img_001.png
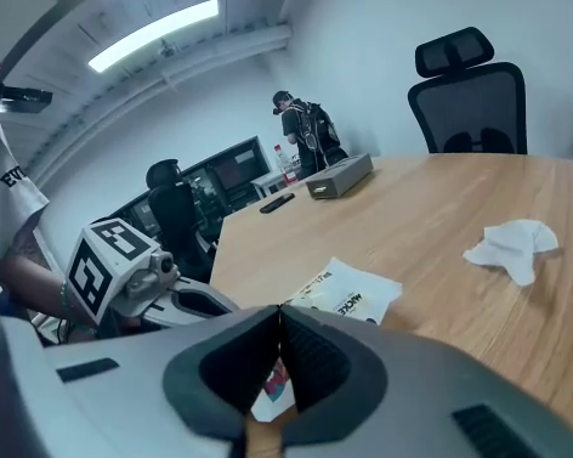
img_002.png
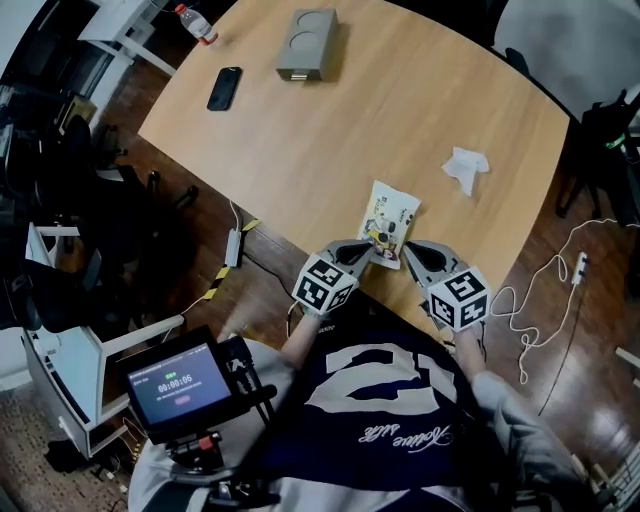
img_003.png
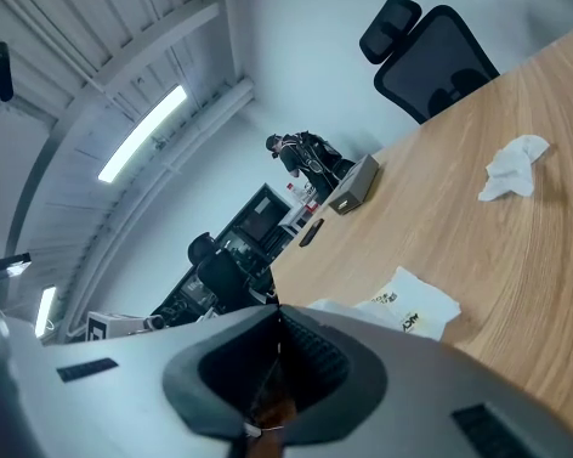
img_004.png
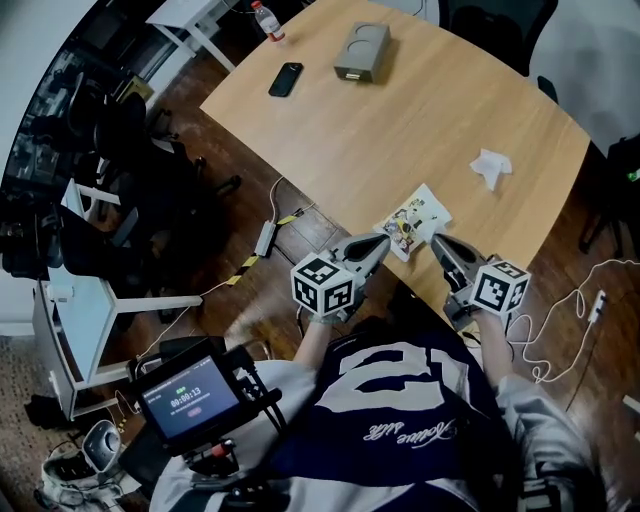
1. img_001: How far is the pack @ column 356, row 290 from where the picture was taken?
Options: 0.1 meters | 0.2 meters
0.2 meters
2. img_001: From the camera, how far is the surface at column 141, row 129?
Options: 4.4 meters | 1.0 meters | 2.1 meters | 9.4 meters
2.1 meters
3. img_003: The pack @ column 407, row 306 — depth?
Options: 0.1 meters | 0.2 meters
0.2 meters
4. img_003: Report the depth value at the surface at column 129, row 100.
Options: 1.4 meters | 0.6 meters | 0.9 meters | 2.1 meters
1.4 meters
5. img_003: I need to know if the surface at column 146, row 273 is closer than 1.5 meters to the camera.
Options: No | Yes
No
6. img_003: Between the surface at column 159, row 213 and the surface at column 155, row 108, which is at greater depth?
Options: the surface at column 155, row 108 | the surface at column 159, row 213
the surface at column 159, row 213
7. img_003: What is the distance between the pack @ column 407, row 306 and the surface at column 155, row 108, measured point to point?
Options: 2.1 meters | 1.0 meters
2.1 meters
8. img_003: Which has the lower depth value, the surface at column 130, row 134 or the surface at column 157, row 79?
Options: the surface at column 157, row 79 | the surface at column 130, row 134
the surface at column 130, row 134
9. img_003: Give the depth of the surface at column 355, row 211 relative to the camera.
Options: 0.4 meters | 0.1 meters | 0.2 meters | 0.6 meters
0.6 meters
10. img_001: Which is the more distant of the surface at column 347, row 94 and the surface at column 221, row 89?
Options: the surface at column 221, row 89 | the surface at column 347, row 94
the surface at column 221, row 89
